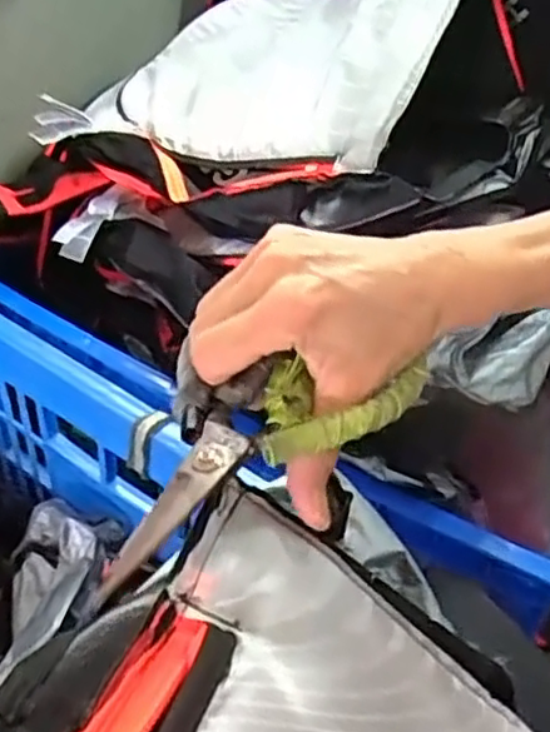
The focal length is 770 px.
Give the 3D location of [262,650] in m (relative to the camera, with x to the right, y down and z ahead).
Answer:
(-0.004, 0.093, 0.275)

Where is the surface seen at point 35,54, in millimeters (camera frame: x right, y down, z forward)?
(-285, -371, 881)

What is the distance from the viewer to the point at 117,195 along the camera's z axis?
35.29 inches

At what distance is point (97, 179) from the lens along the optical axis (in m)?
0.950

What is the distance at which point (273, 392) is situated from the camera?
0.317 meters

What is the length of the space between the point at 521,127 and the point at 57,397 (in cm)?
52.6

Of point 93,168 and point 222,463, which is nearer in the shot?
point 222,463

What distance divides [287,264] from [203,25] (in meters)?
0.741

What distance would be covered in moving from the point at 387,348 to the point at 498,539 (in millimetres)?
443

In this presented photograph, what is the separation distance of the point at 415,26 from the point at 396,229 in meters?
0.178

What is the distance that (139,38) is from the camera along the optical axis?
1.108 meters

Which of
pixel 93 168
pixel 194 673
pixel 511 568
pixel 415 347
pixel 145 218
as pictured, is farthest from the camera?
pixel 93 168

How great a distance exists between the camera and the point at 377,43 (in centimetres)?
67.5

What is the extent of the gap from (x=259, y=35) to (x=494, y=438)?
563 millimetres

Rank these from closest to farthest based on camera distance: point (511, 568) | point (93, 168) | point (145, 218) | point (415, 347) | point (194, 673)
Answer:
point (194, 673), point (415, 347), point (511, 568), point (145, 218), point (93, 168)

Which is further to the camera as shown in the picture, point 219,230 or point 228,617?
point 219,230

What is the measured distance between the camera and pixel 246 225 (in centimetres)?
73.0

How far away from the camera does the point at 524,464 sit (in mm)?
919

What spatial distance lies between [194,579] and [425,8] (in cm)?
54.9

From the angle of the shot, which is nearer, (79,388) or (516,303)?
(516,303)

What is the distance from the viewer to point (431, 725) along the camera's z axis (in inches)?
12.63

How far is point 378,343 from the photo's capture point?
12.25 inches

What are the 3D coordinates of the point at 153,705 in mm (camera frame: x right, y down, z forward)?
(-37, 102, 254)
